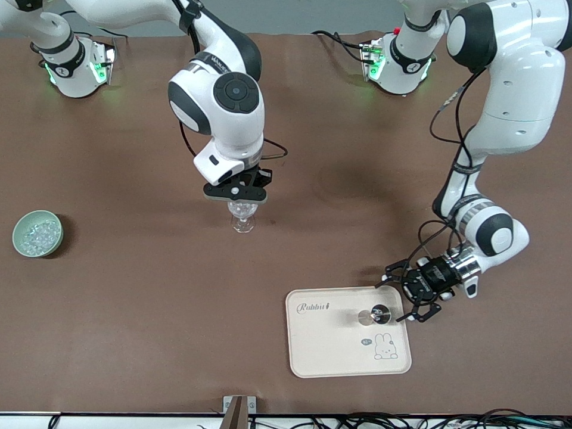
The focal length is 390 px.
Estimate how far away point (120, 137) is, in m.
1.241
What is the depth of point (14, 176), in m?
1.206
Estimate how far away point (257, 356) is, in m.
1.006
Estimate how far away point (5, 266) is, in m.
1.100
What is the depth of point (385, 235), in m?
1.110
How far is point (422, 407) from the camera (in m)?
0.952
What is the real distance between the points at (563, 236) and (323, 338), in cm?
74.2
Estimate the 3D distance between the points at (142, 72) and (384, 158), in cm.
84.2
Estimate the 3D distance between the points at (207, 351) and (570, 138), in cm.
126.6
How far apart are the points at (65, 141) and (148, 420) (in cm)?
85.6
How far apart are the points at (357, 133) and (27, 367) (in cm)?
113.9
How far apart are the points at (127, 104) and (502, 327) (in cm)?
125.9
